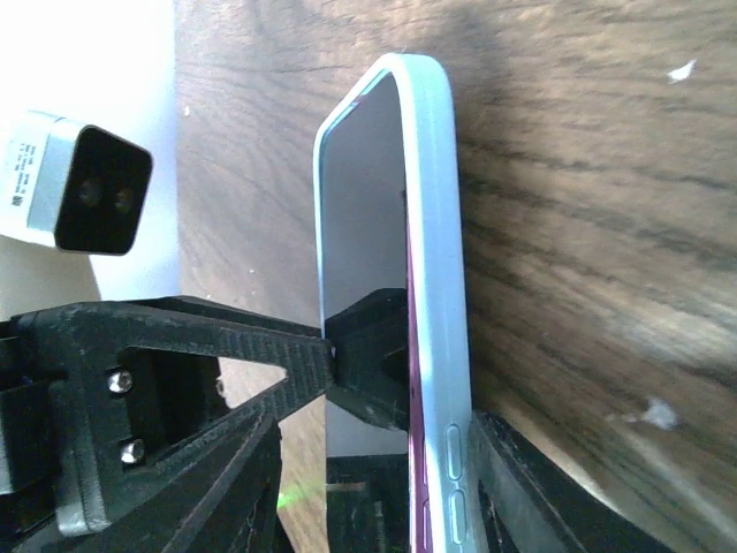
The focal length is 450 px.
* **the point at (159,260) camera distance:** 52.7 centimetres
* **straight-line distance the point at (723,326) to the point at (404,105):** 6.8 centimetres
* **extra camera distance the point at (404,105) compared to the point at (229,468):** 2.5 centimetres
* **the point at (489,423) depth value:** 8.4 centimetres
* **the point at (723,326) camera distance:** 6.9 centimetres
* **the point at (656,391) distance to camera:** 7.8 centimetres
